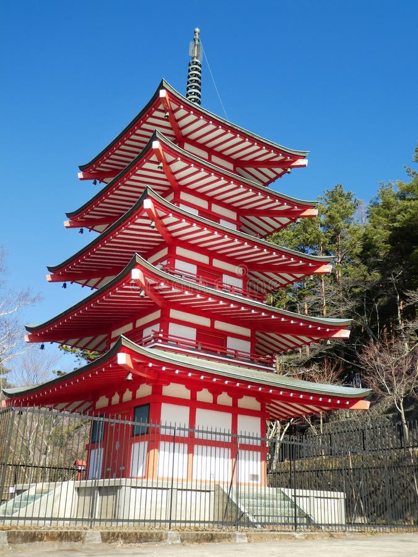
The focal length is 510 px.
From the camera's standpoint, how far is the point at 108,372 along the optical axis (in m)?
15.6

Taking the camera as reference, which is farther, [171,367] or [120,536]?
[171,367]

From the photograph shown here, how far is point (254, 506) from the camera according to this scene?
563 inches

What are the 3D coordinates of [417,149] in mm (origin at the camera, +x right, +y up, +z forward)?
(16119, 10003, 39750)

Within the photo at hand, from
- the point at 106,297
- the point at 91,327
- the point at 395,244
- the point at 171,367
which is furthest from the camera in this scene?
the point at 395,244

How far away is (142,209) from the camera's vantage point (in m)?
16.5

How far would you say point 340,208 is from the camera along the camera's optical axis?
1700 inches

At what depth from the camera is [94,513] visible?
11.2m

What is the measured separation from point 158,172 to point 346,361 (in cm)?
2263

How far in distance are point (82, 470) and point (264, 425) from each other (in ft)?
23.9

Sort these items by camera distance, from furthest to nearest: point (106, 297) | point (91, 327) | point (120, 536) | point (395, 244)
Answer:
point (395, 244) → point (91, 327) → point (106, 297) → point (120, 536)

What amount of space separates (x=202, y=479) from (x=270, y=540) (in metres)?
4.39

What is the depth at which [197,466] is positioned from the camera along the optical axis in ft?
52.1

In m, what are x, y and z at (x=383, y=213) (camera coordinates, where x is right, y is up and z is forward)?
(13.78, 5.12, 40.62)

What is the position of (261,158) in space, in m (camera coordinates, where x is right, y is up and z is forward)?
(2.27, 5.24, 22.42)

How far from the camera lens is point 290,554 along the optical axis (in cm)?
899

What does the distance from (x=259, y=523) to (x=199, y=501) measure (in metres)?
3.03

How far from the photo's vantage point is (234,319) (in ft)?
62.9

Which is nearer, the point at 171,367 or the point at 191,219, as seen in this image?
the point at 171,367

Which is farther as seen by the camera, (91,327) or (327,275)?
(327,275)

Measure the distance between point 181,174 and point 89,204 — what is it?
4560mm

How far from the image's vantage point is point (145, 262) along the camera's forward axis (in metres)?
15.4

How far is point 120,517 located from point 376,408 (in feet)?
74.8
